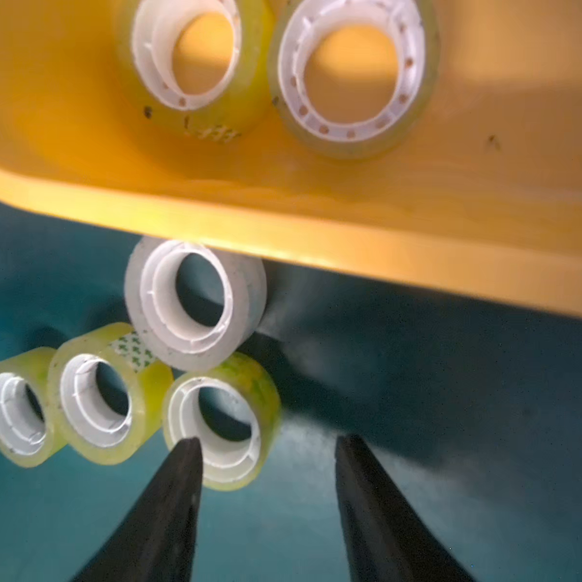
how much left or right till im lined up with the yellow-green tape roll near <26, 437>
I need to move sideways to line up with the yellow-green tape roll near <26, 437>, and the move is 0.105 m left.
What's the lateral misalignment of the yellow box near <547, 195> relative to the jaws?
The left/right displacement of the yellow box relative to the tool tip is 0.076 m right.
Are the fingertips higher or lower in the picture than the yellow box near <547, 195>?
The fingertips are lower in the picture.
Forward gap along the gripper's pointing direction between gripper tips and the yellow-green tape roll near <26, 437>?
Along where the gripper points, the separation between its tips and the yellow-green tape roll near <26, 437> is 0.038 m.
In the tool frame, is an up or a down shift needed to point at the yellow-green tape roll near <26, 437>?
To aim directly at the yellow-green tape roll near <26, 437>, the end effector must shift, in its own frame, down.
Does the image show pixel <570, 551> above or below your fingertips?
In the image, pixel <570, 551> is below the fingertips.
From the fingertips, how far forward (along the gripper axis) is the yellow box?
The remaining forward travel before the fingers are even with the yellow box is 0.025 m.
